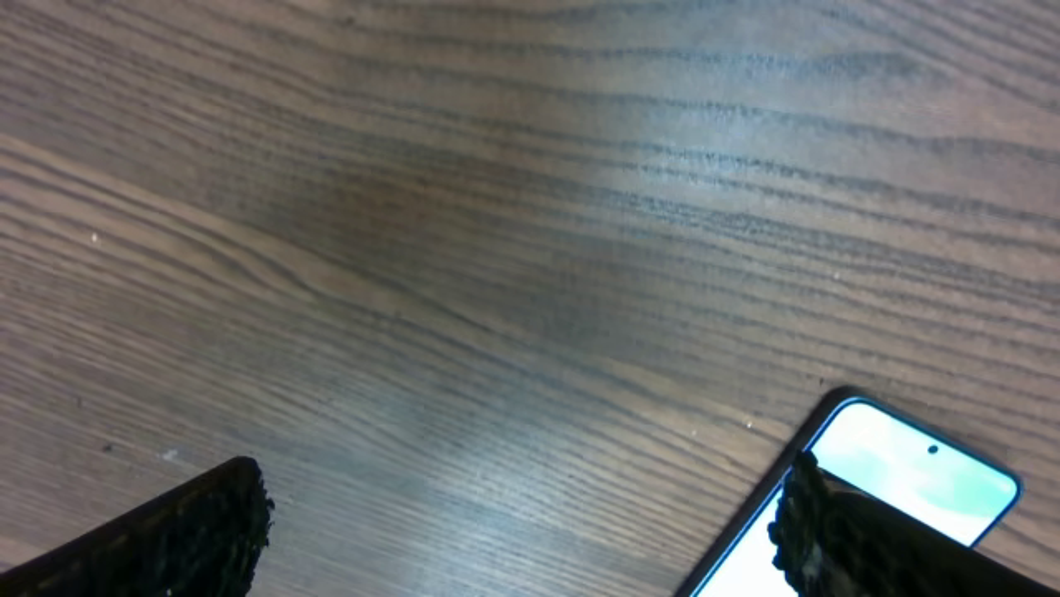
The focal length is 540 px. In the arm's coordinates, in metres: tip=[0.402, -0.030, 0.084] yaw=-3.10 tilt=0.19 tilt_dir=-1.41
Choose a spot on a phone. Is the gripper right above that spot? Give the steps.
Phone: at (911, 466)
Spot straight below the gripper: (535, 330)
Offset right in the image ≈ 0.129 m
Offset up in the image ≈ -0.044 m
Image right, in the arm's axes = (cos(yaw), sin(yaw)) = (cos(-3.10), sin(-3.10)) = (-0.999, -0.042)
Image up, in the arm's axes = (-sin(yaw), cos(yaw)) = (0.042, -0.999)
Move = offset right · image right + offset up · image up = 0.129 · (-0.999, -0.042) + (-0.044) · (0.042, -0.999) = (-0.131, 0.039) m
New position = tip + move = (0.402, -0.030) + (-0.131, 0.039) = (0.271, 0.009) m
Distance to move = √((-0.131)² + 0.039²) = 0.137 m
Lined up (within 0.02 m)? 0.137 ≥ 0.02, so no
